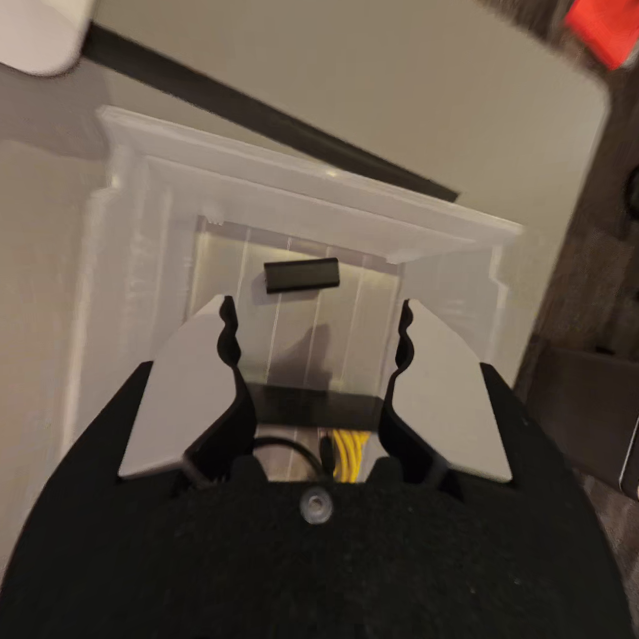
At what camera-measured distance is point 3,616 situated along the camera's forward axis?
1.57 inches

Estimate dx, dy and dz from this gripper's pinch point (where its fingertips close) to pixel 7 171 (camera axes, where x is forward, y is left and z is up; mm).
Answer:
(43, 216, 92)

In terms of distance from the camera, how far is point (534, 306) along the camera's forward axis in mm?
284

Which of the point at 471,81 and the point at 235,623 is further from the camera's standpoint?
the point at 471,81

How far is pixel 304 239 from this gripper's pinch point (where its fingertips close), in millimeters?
106

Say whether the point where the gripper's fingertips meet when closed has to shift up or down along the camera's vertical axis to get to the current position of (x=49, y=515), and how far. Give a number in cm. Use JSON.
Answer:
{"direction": "down", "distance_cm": 4.7}

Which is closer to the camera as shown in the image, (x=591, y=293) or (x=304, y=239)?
(x=304, y=239)

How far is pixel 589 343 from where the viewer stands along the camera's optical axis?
117.8 cm

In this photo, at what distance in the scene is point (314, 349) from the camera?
0.243m

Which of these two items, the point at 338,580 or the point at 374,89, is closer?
the point at 338,580

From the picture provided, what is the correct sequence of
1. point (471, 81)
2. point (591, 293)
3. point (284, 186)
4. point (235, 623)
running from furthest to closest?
point (591, 293)
point (471, 81)
point (284, 186)
point (235, 623)

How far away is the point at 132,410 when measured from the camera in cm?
7.0

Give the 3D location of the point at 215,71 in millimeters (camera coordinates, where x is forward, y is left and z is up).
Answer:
(204, 79, 189)

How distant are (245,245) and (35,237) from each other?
0.147 meters

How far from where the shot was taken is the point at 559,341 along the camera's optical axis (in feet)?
3.758

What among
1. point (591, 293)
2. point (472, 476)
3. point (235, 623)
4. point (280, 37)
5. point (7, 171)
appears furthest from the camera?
point (591, 293)

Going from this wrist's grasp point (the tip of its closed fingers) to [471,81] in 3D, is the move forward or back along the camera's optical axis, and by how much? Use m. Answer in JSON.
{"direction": "forward", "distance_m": 0.102}

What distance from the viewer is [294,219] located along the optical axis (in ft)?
0.627

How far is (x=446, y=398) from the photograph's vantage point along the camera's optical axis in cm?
7.5

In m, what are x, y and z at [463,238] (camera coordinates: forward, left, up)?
(0.171, -0.092, 0.052)

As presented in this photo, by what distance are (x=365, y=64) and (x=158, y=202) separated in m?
0.209

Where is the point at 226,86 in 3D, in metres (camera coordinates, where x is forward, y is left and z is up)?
(0.207, 0.072, 0.180)

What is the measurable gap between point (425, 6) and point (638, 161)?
1.593m

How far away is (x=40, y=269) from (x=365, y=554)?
27.1cm

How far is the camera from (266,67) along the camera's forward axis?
0.691ft

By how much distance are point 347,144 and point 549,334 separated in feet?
4.349
